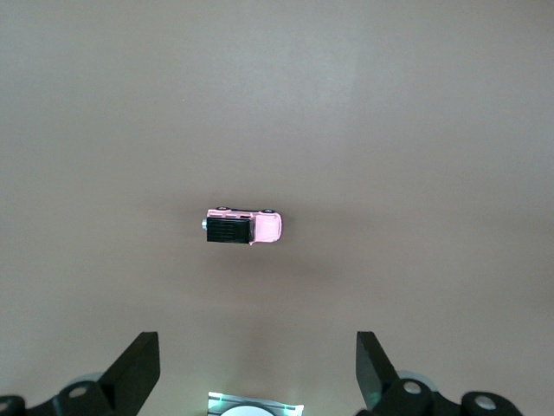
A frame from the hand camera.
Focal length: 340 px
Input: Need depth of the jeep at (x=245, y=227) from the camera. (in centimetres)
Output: 54.5 centimetres
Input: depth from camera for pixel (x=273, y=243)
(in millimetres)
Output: 604 millimetres
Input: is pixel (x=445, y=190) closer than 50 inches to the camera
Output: yes
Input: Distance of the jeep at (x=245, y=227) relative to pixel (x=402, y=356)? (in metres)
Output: 0.405 metres
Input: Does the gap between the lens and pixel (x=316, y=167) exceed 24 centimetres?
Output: yes
